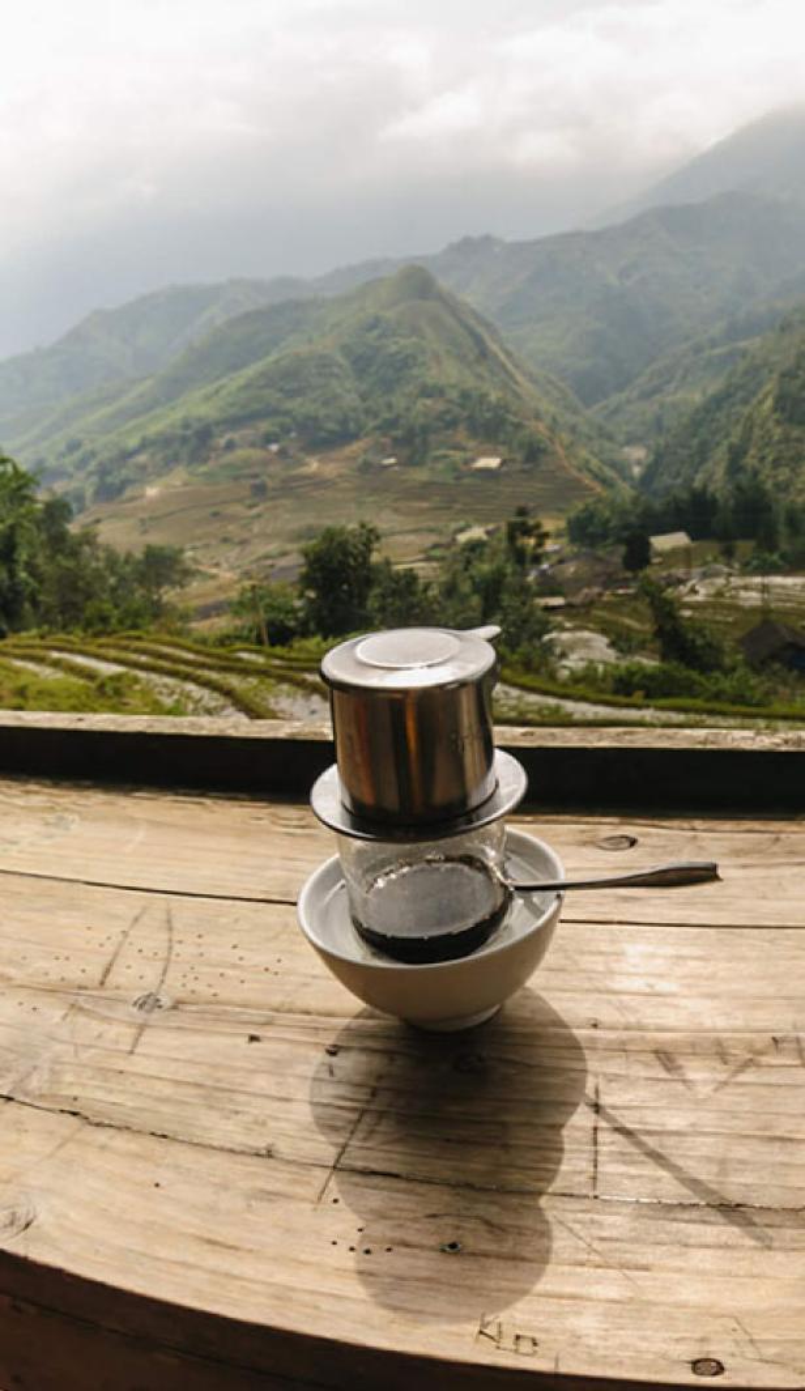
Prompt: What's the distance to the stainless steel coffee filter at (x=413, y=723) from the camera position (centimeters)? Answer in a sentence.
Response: The z-distance from the camera to the stainless steel coffee filter at (x=413, y=723) is 39.4 cm.

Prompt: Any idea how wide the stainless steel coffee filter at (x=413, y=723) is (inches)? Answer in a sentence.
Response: Edge to edge, the stainless steel coffee filter at (x=413, y=723) spans 3.0 in.

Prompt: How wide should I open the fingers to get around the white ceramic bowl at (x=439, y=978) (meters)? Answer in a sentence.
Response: Edge to edge, the white ceramic bowl at (x=439, y=978) spans 0.097 m.

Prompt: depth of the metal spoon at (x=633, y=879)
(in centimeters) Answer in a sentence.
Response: Looking through the camera, the metal spoon at (x=633, y=879) is about 41.8 cm away.

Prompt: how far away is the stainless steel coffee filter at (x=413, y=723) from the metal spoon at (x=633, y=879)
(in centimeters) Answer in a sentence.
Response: The vector from the metal spoon at (x=633, y=879) to the stainless steel coffee filter at (x=413, y=723) has a length of 11.2 cm.

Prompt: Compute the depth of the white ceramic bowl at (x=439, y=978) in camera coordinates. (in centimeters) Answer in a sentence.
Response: In this image, the depth of the white ceramic bowl at (x=439, y=978) is roughly 42.1 cm.

